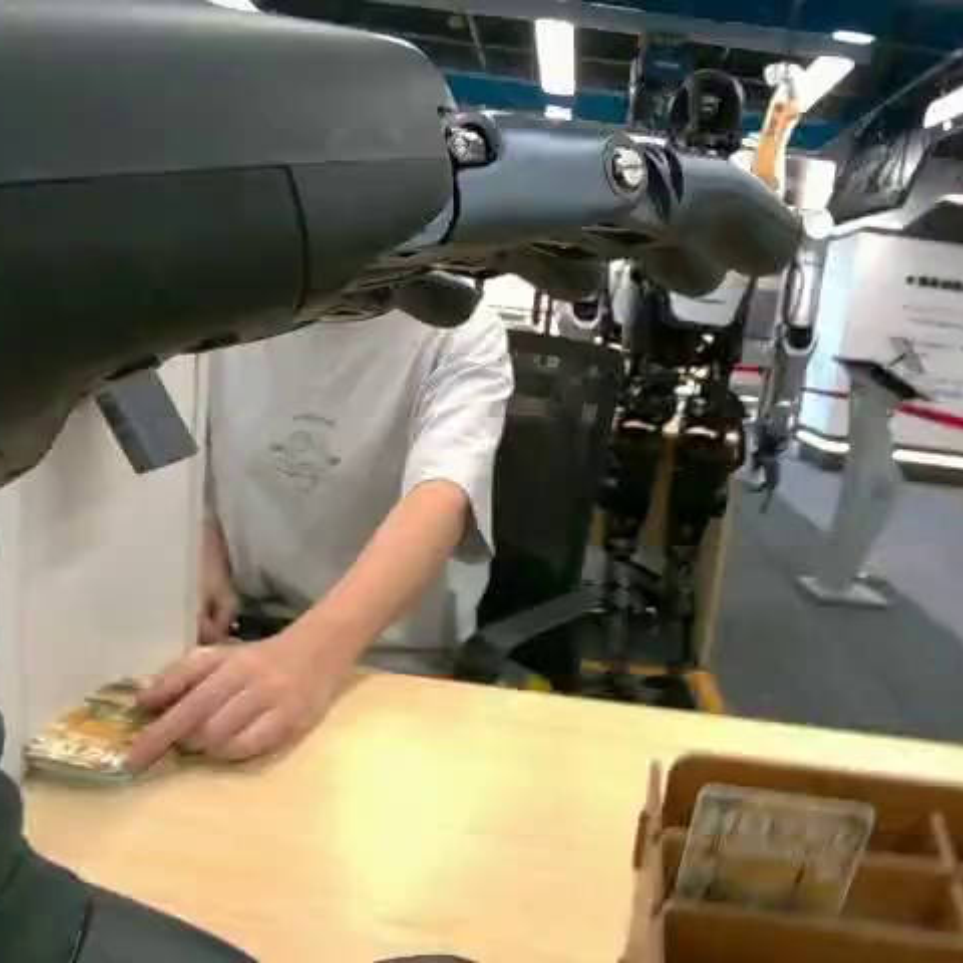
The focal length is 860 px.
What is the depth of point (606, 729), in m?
0.618
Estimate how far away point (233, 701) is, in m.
0.526
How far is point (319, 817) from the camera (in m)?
0.477
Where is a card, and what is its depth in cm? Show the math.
Location: (775, 843)
Edge pixels: (687, 839), (858, 861)
Size in the image = √((858 − 687)² + (861 − 839)²) = 172 px
Actual size ≈ 5.1 cm
Distance from the camera = focal length × actual size ÷ size in the image = 860 × 5.1 ÷ 172 = 25.5 cm
